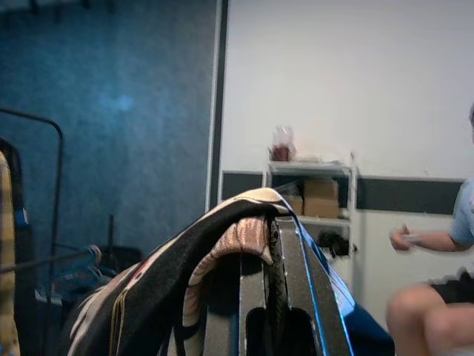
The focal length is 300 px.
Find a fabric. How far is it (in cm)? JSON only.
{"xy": [461, 233], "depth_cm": 98.6}
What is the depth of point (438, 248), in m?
1.053
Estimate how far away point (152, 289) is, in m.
0.077
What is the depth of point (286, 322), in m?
0.066
